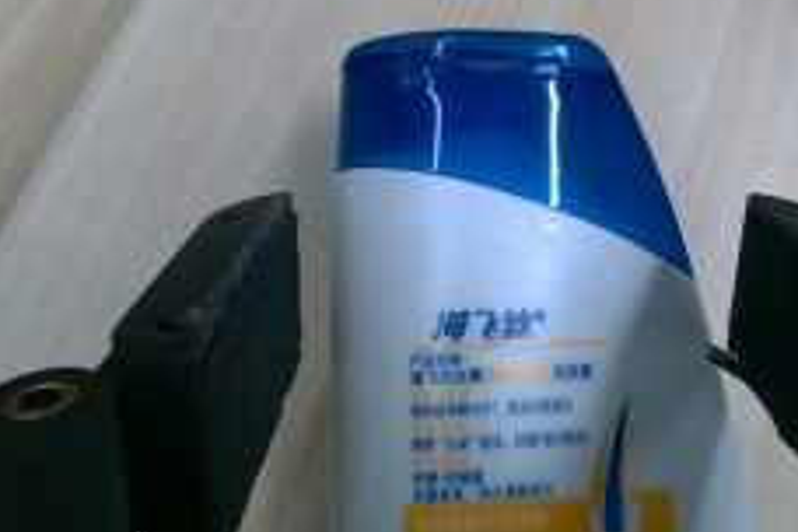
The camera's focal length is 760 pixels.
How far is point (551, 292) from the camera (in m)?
0.10
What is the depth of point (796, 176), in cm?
14.4
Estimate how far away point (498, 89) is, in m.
0.11
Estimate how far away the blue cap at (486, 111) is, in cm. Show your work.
Actual size ≈ 4.6 cm
Endpoints: (346, 69), (654, 162)
Size in the image = √((654 - 346)² + (162 - 69)²) = 322 px
Depth = focal length × actual size / size in the image = 760 × 4.6 / 322 = 10.9 cm
